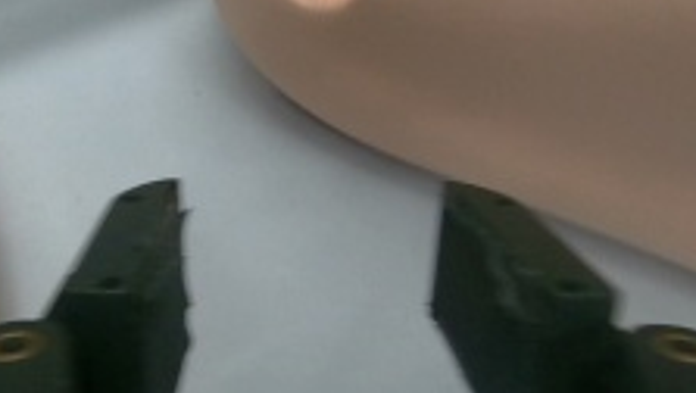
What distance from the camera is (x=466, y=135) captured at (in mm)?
156

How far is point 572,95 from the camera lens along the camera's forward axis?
5.55 inches

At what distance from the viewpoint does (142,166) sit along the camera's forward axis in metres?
0.17

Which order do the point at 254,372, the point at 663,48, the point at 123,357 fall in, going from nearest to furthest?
1. the point at 123,357
2. the point at 663,48
3. the point at 254,372

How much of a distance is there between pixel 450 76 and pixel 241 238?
0.198ft

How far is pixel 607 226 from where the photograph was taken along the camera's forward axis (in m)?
0.16

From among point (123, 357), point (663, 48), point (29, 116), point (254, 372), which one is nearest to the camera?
point (123, 357)

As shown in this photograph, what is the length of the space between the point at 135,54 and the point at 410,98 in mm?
78

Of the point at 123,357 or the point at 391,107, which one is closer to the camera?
the point at 123,357

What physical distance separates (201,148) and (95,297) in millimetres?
101

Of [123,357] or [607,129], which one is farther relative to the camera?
[607,129]

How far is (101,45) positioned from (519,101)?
0.11m

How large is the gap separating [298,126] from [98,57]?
0.192 ft

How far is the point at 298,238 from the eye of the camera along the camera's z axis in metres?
0.16

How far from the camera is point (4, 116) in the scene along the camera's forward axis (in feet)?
0.56

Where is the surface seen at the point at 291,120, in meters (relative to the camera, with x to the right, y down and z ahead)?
(-0.015, -0.020, 0.178)

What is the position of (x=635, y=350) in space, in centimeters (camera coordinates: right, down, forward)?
(3.1, 1.7, 7.7)

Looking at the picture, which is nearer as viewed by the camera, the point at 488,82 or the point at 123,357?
the point at 123,357

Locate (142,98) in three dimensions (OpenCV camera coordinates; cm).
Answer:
(-5.5, -2.6, 17.7)

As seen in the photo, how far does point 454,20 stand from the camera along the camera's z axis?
0.456 feet

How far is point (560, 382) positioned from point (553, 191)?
8.3cm

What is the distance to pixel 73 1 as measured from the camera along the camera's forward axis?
0.19 meters

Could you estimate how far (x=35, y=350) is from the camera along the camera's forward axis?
2.75 inches
